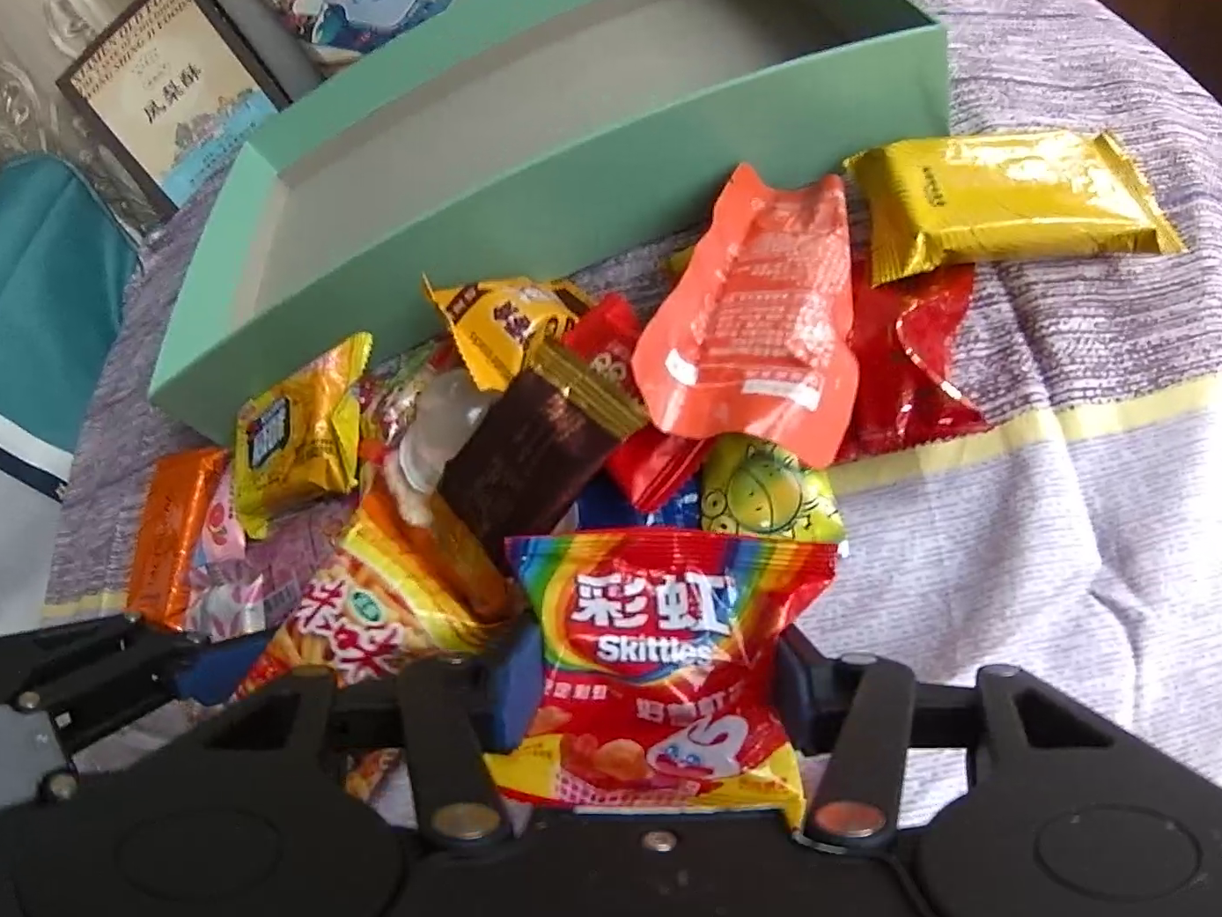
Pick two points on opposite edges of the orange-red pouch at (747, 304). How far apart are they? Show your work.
True span ~ 5.0 cm
Edges: (673, 288), (853, 327)
Span in the image = sqrt((853 - 673)**2 + (327 - 288)**2) = 184 px
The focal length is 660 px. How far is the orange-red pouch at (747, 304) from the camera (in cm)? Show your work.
Depth = focal length * true span / span in the image = 660 * 5.0 / 184 = 17.9 cm
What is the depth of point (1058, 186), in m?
0.175
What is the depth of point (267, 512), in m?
0.243
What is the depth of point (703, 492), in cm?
18.2
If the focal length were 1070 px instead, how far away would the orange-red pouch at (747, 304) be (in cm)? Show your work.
Depth = focal length * true span / span in the image = 1070 * 5.0 / 184 = 29.1 cm
